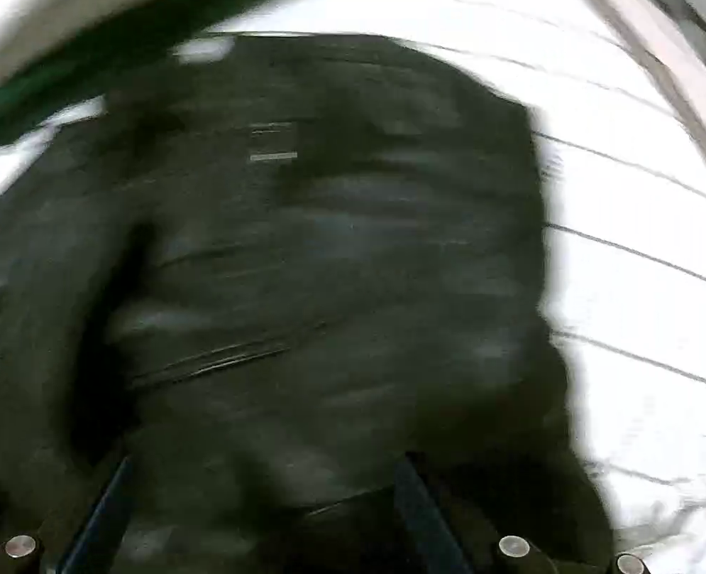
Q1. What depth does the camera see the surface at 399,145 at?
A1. 20.8 centimetres.

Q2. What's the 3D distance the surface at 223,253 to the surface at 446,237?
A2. 10.1 centimetres.

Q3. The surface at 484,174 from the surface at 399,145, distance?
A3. 4.4 centimetres.

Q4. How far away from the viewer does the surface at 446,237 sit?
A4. 19.4 centimetres.

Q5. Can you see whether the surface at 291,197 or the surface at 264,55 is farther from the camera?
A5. The surface at 264,55.

